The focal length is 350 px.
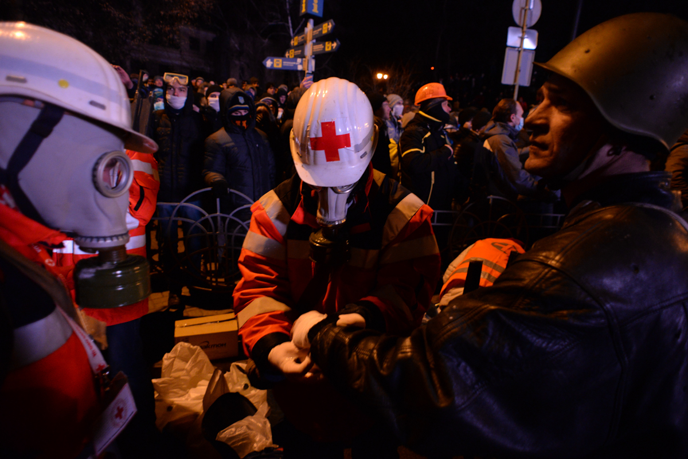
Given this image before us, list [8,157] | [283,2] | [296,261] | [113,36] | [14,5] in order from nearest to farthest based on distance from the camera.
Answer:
[8,157]
[296,261]
[14,5]
[113,36]
[283,2]

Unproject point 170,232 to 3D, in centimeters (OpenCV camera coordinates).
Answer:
(-197, 3, 402)

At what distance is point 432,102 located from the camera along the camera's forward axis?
4316mm

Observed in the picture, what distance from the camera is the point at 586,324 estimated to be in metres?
0.88

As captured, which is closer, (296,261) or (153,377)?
(296,261)

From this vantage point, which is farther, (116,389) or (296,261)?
(296,261)

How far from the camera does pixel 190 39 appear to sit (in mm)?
29984

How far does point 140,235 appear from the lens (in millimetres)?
2246

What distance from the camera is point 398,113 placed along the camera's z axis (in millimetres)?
7043

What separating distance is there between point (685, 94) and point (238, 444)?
2.54 metres

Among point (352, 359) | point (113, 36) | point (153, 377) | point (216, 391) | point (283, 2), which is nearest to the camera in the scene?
point (352, 359)

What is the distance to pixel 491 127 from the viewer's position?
4.59 m

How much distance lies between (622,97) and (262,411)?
8.32 ft

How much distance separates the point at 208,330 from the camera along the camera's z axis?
3092 millimetres

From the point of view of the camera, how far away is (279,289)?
5.87 feet

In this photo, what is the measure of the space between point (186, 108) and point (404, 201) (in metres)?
3.60

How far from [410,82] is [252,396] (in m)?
25.6

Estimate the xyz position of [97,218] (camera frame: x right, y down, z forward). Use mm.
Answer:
(-625, -29, 895)

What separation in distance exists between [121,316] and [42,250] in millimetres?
1181

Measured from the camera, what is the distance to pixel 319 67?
25.7m

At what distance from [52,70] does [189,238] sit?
3370mm

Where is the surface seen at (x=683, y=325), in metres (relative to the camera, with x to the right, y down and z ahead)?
(0.91, 0.26, 0.94)

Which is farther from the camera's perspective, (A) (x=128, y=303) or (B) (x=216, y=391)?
(B) (x=216, y=391)
